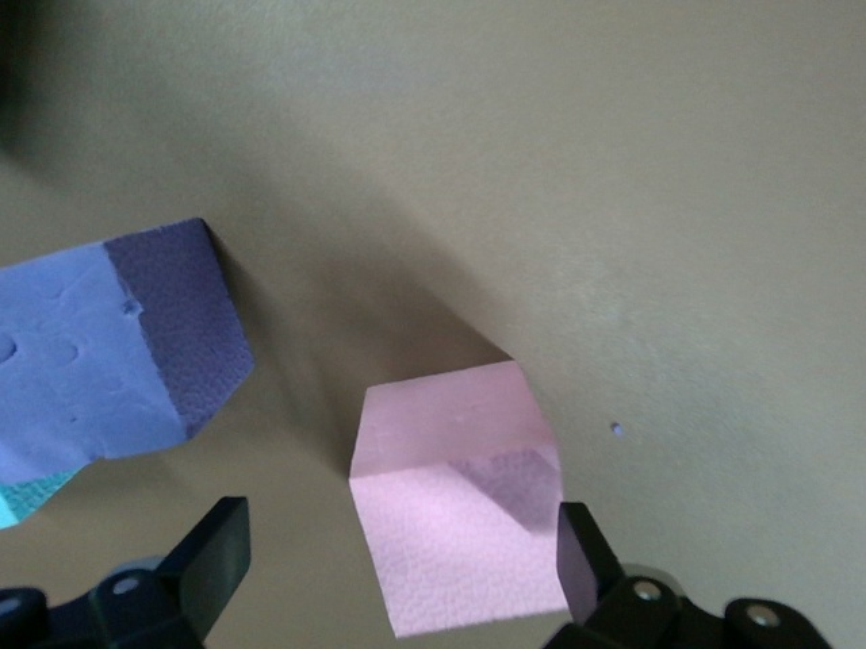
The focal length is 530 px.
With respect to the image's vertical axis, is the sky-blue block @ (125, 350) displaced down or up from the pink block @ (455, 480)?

Up

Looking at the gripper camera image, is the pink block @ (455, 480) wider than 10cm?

Nope

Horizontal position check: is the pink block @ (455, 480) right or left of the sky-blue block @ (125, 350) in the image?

Right

